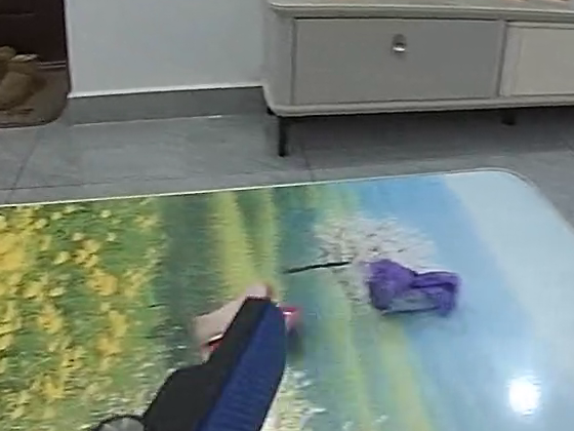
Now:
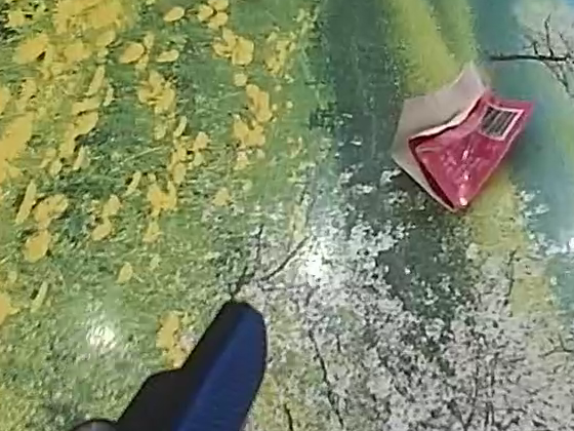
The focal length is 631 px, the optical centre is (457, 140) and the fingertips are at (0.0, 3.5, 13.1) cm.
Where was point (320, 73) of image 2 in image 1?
[160, 297]
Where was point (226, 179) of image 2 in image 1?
[94, 377]
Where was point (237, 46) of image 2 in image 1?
[104, 281]
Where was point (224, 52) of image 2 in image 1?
[95, 286]
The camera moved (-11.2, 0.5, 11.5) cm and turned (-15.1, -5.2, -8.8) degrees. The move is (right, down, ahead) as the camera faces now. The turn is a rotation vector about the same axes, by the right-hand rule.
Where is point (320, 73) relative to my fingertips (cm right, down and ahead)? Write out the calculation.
In image 1: (160, 297)
Lens distortion: too large to triangulate
Depth by eye ≈ 32.8 cm
Right of the camera ≈ -7.3 cm
Down from the camera ≈ -3.5 cm
Offset = (right, down, depth) - fingertips = (-7.3, -3.5, 32.8) - (0.0, 3.5, 13.1) = (-7.3, -7.0, 19.7) cm
Is that point where the fingertips would close? no
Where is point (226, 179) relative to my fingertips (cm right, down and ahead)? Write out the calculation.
In image 1: (94, 377)
Lens distortion: too large to triangulate
Depth by eye ≈ 26.0 cm
Right of the camera ≈ -10.0 cm
Down from the camera ≈ 1.7 cm
Offset = (right, down, depth) - fingertips = (-10.0, 1.7, 26.0) - (0.0, 3.5, 13.1) = (-10.0, -1.8, 12.9) cm
Is that point where the fingertips would close? no
